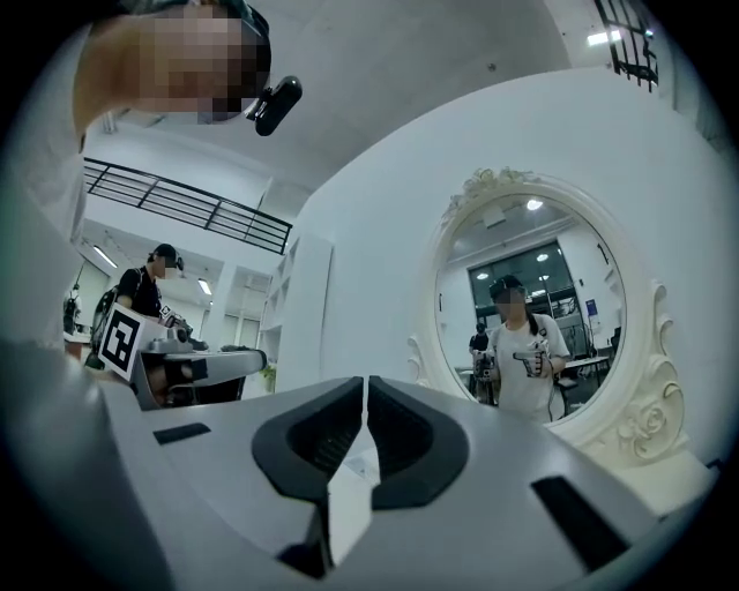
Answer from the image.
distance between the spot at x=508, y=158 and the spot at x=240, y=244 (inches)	136.0
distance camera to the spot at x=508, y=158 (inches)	15.1
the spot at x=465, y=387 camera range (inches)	14.9
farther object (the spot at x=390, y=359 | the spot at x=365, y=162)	spot at x=365, y=162
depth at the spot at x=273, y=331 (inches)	46.6
